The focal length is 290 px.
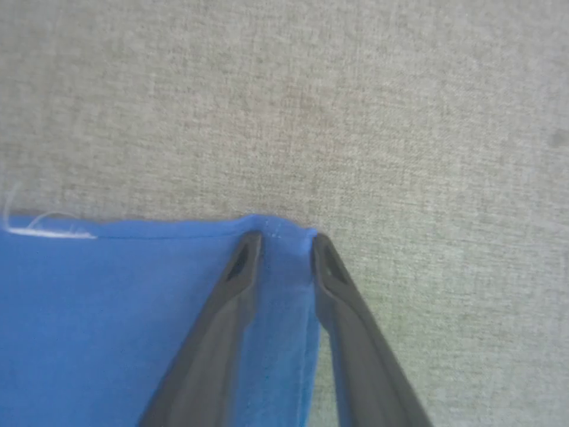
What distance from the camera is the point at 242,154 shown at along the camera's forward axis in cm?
10.2

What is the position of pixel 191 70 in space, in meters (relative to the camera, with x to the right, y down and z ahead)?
(-0.033, -0.050, 0.101)

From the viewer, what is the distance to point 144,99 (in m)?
0.099

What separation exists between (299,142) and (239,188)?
0.027 meters

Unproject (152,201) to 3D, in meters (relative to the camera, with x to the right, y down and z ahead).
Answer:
(-0.046, -0.004, 0.100)

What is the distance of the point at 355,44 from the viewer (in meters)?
0.106

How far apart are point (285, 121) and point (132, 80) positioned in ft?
0.182

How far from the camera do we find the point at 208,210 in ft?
0.333

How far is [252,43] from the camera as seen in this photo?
4.04 inches

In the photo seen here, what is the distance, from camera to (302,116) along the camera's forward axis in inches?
4.10

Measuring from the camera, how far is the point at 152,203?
3.95 inches

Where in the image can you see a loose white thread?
(49,232)

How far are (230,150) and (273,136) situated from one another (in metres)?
0.016

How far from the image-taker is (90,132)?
97mm

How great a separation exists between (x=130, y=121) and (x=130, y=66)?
2.0cm
